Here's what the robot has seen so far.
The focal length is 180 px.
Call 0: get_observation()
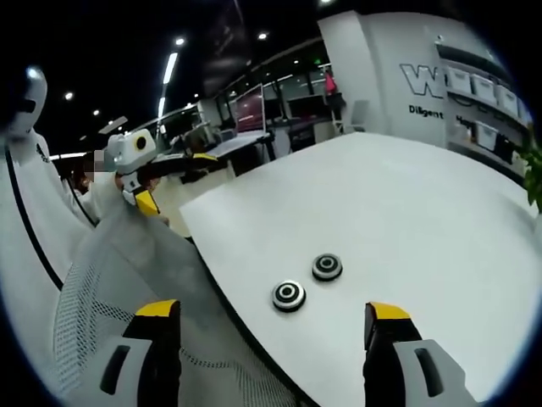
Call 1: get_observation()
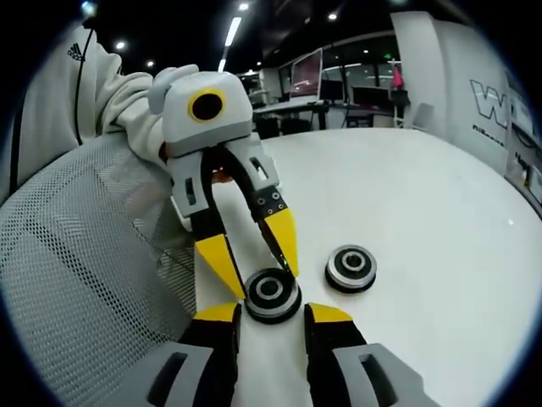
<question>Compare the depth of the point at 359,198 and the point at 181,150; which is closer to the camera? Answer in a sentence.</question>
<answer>That would be the point at 181,150.</answer>
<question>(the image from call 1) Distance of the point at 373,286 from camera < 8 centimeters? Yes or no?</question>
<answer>No</answer>
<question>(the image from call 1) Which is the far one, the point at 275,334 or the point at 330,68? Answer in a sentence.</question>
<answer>The point at 330,68 sits farther back.</answer>
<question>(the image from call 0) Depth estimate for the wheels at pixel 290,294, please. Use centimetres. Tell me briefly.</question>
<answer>20.7 centimeters from the camera.</answer>
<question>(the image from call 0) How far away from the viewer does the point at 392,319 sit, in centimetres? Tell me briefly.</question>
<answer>Estimated at 6.9 centimeters.</answer>
